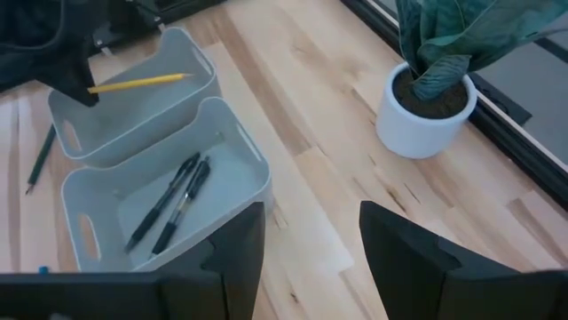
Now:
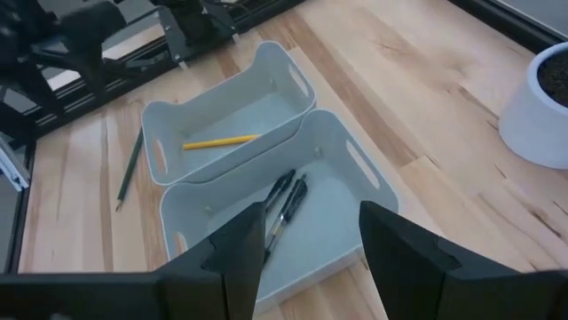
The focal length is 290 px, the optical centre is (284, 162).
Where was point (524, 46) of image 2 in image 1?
[403, 59]
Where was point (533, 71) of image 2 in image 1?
[390, 80]
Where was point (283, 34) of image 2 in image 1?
[208, 28]
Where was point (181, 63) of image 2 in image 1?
[104, 49]
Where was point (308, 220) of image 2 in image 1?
[212, 200]
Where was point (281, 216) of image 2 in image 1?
[186, 194]
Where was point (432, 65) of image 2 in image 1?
[333, 68]
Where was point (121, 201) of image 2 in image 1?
[31, 184]
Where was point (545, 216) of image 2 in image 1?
[397, 195]
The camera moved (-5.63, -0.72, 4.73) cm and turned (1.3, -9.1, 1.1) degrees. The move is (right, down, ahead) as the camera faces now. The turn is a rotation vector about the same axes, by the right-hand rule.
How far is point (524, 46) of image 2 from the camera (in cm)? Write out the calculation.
Same point in image 1: (403, 59)
Lens distortion: small
Without the rotation = (403, 59) rotated by (-1.3, 9.1, -1.1) degrees = (458, 55)
Shift in x = 458 - 524 = -66 px
Pixels from centre = 458 - 284 = 174 px
Depth = (focal length · move right - pixels from centre · move ahead) / shift = (290 · (-5.63) - 174 · 4.73) / (-66) = (-1632.7 - 823.02) / (-66) = -2455.72 / (-66) = 37.2 cm
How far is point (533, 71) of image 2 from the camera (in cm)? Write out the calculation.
Same point in image 1: (390, 80)
Lens distortion: small
Without the rotation = (390, 80) rotated by (-1.3, 9.1, -1.1) degrees = (443, 79)
Shift in x = 443 - 533 = -90 px
Pixels from centre = 443 - 284 = 159 px
Depth = (focal length · move right - pixels from centre · move ahead) / shift = (290 · (-5.63) - 159 · 4.73) / (-90) = (-1632.7 - 752.07) / (-90) = -2384.77 / (-90) = 26.5 cm
